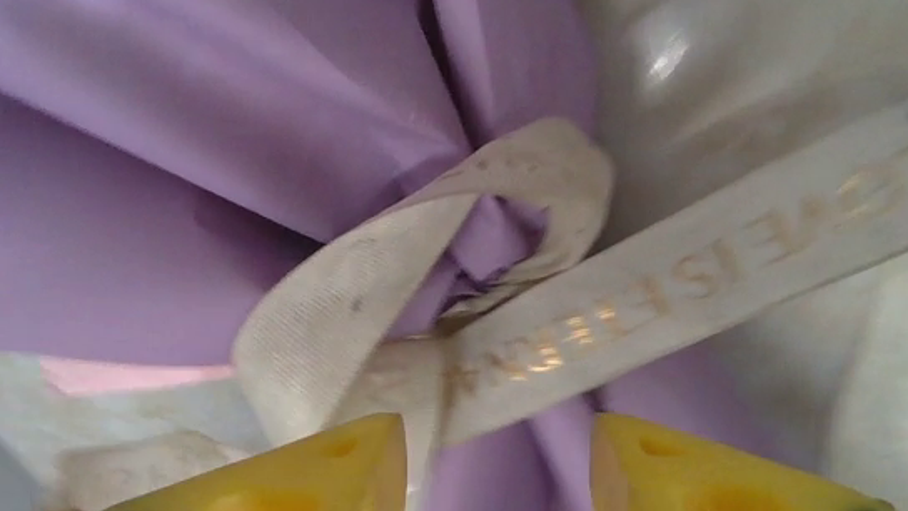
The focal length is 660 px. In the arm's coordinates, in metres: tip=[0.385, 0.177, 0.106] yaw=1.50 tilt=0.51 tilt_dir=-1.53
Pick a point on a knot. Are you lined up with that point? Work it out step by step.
Knot: pixel (494, 234)
Going straight down, the gripper lands at: (623, 259)
Offset right in the picture ≈ -0.026 m
Offset up in the picture ≈ 0.001 m
Picture right, in the arm's axes = (cos(yaw), sin(yaw)) = (cos(1.50), sin(1.50)) = (0.071, 0.997)
Picture up, in the arm's axes = (-sin(yaw), cos(yaw)) = (-0.997, 0.071)
Move = offset right × picture right + offset up × picture up = -0.026 × (0.071, 0.997) + 0.001 × (-0.997, 0.071) = (-0.003, -0.026) m
New position = tip + move = (0.385, 0.177) + (-0.003, -0.026) = (0.382, 0.151) m
Distance to move = √((-0.003)² + (-0.026)²) = 0.026 m
Lined up (within 0.02 m)? 0.026 ≥ 0.02, so no
